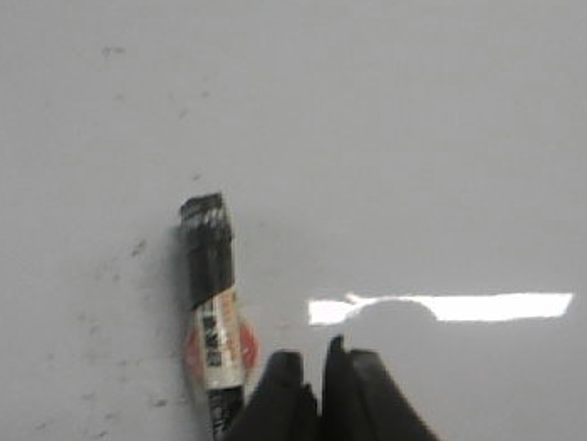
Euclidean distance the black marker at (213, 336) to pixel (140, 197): 76 millimetres
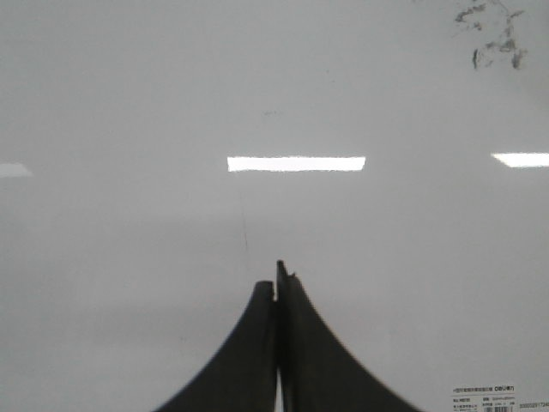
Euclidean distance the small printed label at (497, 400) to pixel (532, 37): 289 millimetres
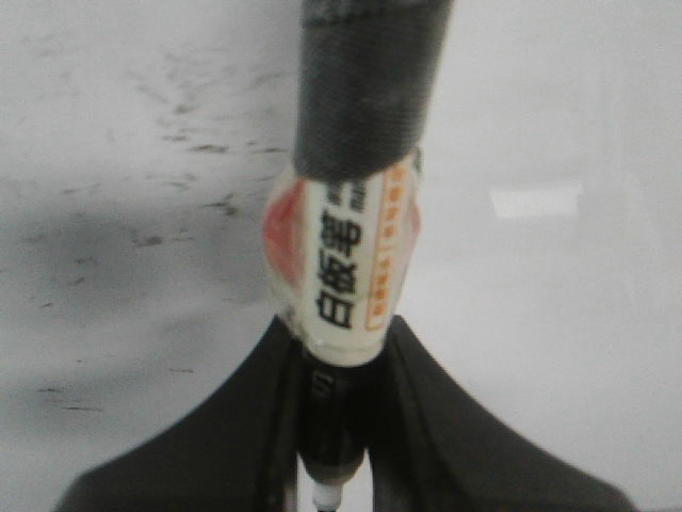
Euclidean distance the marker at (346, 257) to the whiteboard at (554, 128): 74 millimetres
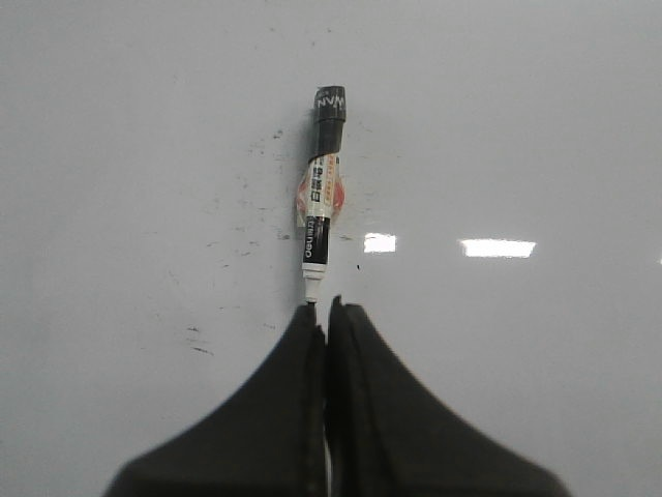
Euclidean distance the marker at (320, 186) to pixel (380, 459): 247 millimetres
